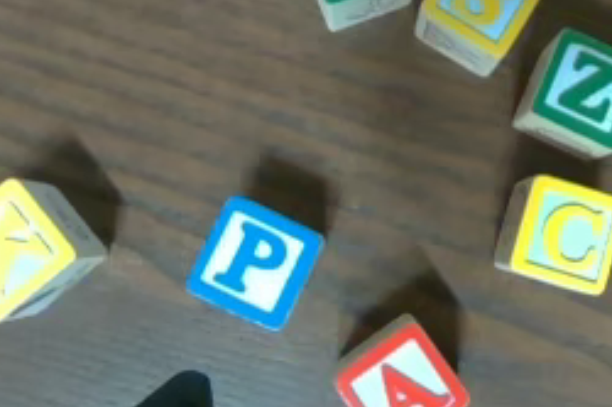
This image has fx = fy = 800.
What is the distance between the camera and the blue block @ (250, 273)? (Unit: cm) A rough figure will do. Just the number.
23

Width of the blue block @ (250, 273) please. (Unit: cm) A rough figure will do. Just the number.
3

